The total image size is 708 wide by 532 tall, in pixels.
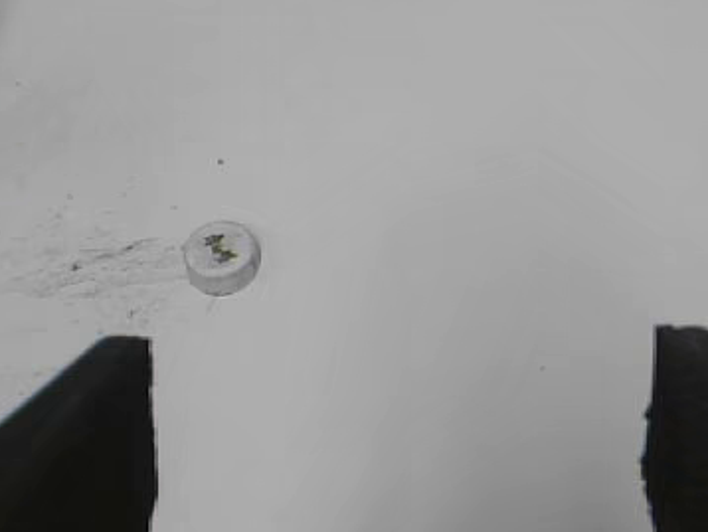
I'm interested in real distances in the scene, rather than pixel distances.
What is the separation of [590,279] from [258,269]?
0.14 m

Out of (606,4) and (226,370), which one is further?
(606,4)

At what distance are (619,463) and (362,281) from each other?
0.12 meters

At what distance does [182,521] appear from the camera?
0.35m

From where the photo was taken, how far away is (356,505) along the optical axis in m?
0.35

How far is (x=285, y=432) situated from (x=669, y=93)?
0.770 ft

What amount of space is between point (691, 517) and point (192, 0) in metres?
0.43

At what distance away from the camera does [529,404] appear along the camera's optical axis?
364 millimetres

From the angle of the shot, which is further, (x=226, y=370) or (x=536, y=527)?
(x=226, y=370)

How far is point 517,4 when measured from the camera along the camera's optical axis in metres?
0.48

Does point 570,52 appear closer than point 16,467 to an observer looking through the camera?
No

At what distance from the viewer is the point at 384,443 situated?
360 millimetres

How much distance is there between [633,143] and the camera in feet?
1.40

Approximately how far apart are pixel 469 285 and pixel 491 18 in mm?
155

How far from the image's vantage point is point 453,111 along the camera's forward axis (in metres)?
0.44

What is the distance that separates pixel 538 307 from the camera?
15.18 inches

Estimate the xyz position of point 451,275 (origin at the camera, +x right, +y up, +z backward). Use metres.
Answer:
(0.040, -0.004, -0.396)

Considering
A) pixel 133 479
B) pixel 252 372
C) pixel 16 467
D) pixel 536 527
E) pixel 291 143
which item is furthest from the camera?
pixel 291 143

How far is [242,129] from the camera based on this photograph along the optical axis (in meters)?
0.45

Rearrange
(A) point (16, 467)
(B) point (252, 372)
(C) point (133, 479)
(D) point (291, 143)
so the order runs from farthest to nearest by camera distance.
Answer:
(D) point (291, 143)
(B) point (252, 372)
(C) point (133, 479)
(A) point (16, 467)

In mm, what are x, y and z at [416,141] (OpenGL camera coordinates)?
(28, 56, -435)

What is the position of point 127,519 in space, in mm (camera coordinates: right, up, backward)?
(-25, -28, -112)

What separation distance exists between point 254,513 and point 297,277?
9.6cm
